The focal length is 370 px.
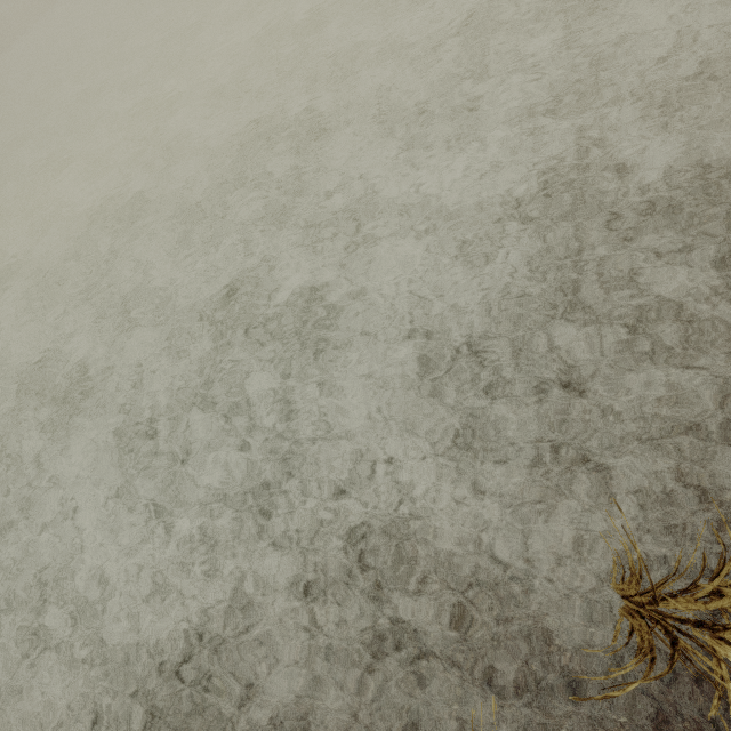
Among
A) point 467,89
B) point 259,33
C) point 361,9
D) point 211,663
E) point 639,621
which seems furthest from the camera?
point 259,33

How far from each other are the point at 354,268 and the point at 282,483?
10.8 feet

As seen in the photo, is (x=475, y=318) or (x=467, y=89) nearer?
(x=475, y=318)

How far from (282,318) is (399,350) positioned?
84.1 inches

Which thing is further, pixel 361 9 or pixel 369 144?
pixel 361 9

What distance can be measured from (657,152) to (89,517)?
932 centimetres

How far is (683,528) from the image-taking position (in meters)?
2.98

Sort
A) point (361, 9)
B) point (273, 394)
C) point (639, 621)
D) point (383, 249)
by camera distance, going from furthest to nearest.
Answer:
point (361, 9)
point (383, 249)
point (273, 394)
point (639, 621)

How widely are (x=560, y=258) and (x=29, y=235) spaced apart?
15761 mm

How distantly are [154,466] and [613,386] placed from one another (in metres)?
6.11

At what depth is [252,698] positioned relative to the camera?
367 cm

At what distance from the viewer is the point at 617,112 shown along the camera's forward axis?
16.4ft

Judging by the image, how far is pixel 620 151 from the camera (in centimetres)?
471

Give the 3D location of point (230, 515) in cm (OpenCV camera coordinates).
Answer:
(-173, 192, 468)

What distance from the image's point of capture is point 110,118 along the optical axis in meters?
14.4

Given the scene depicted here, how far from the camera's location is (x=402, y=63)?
25.1 ft

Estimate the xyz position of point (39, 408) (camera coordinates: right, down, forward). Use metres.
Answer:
(-6.59, 0.87, 7.39)

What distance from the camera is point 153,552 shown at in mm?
4887

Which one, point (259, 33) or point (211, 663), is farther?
point (259, 33)

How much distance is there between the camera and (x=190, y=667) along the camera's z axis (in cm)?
405

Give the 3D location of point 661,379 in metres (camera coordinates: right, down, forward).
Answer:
(2.84, 0.14, 3.50)

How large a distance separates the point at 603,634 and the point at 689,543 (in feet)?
3.29

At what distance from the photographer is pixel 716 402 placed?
3.26 m
